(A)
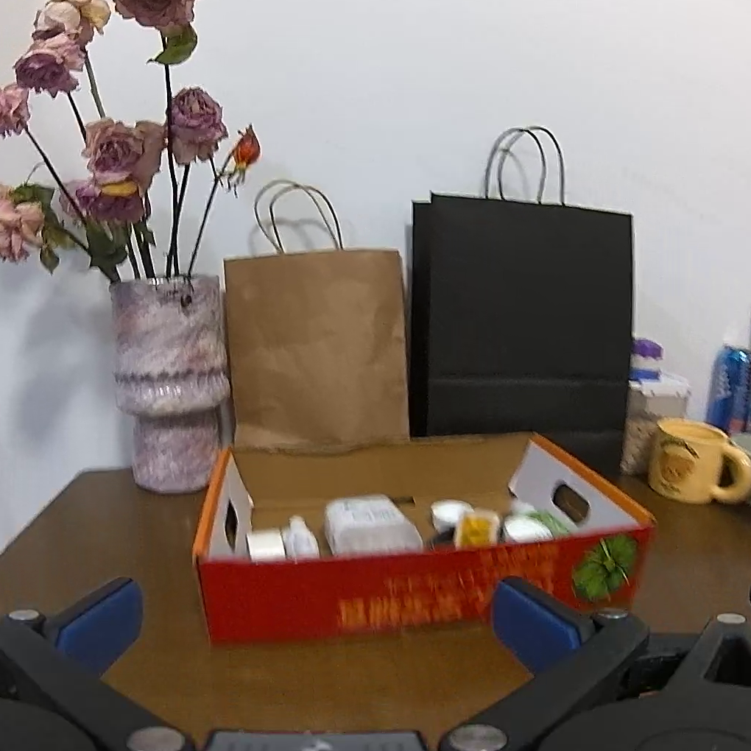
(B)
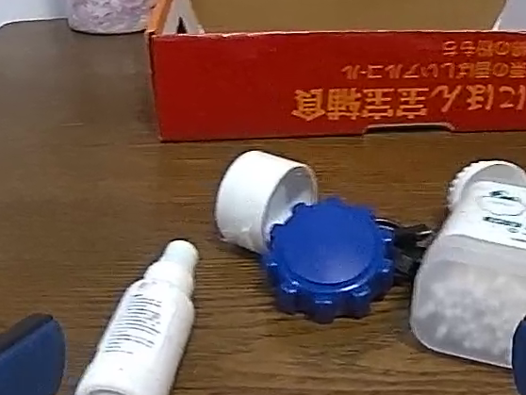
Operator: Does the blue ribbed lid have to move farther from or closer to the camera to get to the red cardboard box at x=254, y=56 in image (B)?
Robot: farther
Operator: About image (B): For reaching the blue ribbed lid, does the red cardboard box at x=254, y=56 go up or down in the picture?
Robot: down
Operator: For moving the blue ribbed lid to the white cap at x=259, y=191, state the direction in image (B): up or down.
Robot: up
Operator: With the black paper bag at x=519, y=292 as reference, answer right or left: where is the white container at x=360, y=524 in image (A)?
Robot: left
